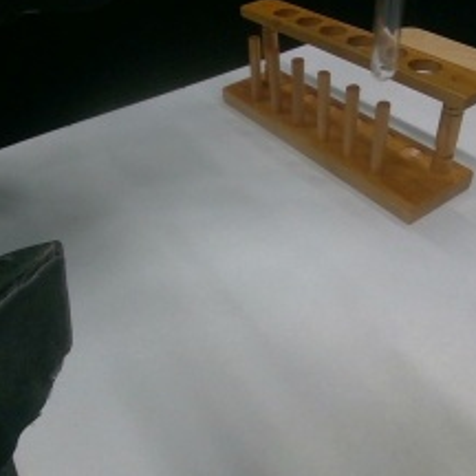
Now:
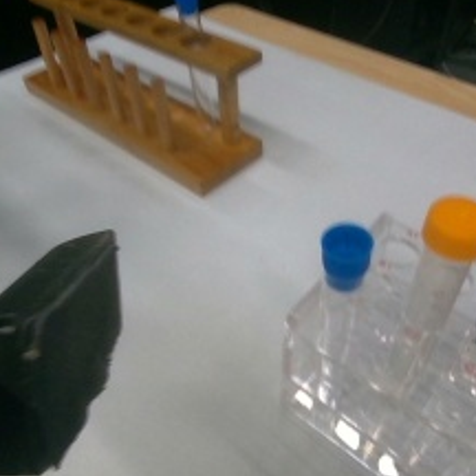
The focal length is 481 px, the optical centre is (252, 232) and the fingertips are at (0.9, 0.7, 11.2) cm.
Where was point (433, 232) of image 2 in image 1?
out of view
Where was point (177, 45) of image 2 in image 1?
[404, 68]
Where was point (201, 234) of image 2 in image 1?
[410, 265]
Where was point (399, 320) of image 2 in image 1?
out of view
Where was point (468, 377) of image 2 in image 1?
out of view
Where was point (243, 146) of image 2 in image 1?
[452, 175]
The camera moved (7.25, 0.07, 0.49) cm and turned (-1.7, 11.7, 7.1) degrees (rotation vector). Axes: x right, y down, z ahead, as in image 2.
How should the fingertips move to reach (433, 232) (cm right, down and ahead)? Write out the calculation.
In image 1: out of view, so can't triangulate
Depth by eye ≈ 15.3 cm
Right of the camera = (x − centre x) × depth ÷ focal length = (433 − 252) × 15.3 ÷ 481 = 5.8 cm
Down from the camera = (y − centre y) × depth ÷ focal length = (232 − 232) × 15.3 ÷ 481 = 0.0 cm
Offset = (right, down, depth) − fingertips = (5.8, 0.0, 15.3) − (0.9, 0.7, 11.2) = (4.9, -0.7, 4.1) cm
Would closing now pinch that exact spot? no
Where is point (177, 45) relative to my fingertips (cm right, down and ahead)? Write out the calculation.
In image 1: (404, 68)
Lens distortion: small
Corrected for the turn = (404, 68) rotated by (1.7, -11.7, -7.1) degrees = (281, 47)
Disparity in x = 281 − 177 = 104 px
Pixels from centre = 281 − 252 = 29 px
Depth = (focal length × move right − pixels from centre × move ahead) ÷ disparity = (481 × 7.25 − 29 × 0.49) ÷ 104 = (3487.25 − 14.21) ÷ 104 = 3473.04 ÷ 104 = 33.4 cm
Right of the camera = (x − centre x) × depth ÷ focal length = (177 − 252) × 33.4 ÷ 481 = -5.2 cm
Down from the camera = (y − centre y) × depth ÷ focal length = (45 − 232) × 33.4 ÷ 481 = -13.0 cm
Offset = (right, down, depth) − fingertips = (-5.2, -13.0, 33.4) − (0.9, 0.7, 11.2) = (-6.1, -13.7, 22.2) cm
Would closing now pinch that exact spot? no
